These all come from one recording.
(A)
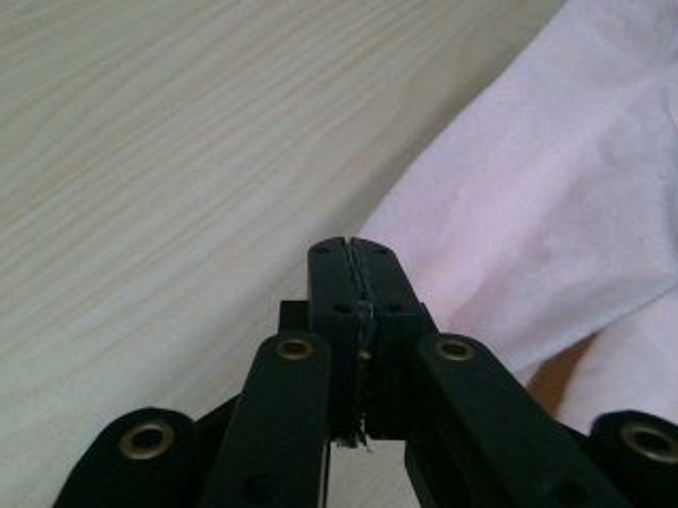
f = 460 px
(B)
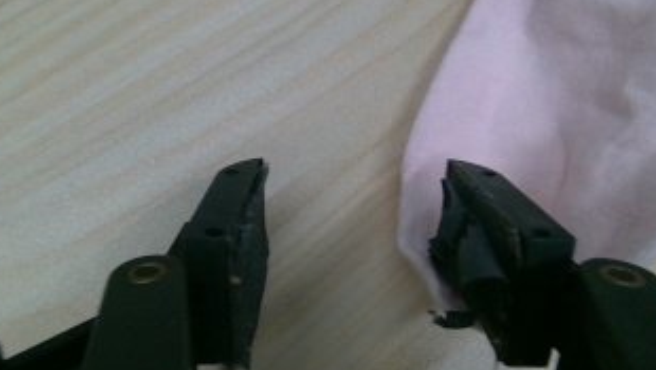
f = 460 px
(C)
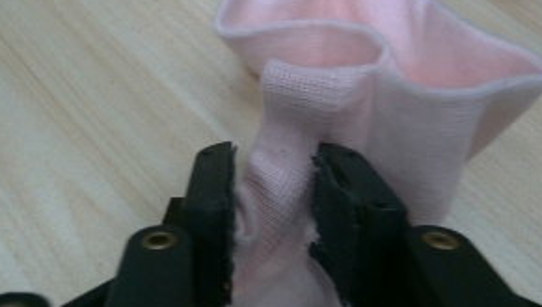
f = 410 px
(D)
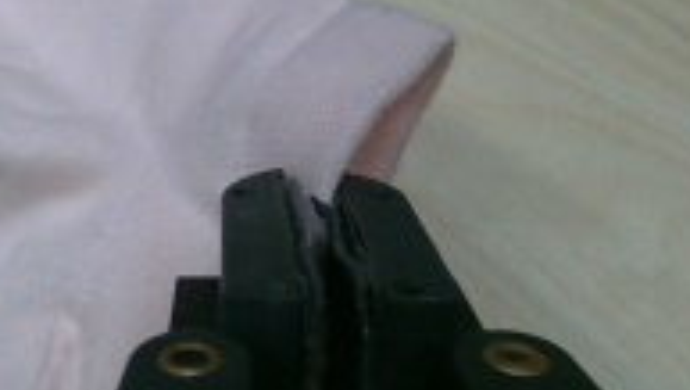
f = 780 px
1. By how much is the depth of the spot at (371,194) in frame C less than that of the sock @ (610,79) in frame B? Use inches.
2.1 inches
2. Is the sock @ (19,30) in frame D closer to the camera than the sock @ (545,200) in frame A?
Yes
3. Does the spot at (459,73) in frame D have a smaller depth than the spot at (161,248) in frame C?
No
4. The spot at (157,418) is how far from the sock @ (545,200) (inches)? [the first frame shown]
5.8 inches
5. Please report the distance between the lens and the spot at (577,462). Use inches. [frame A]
2.1 inches
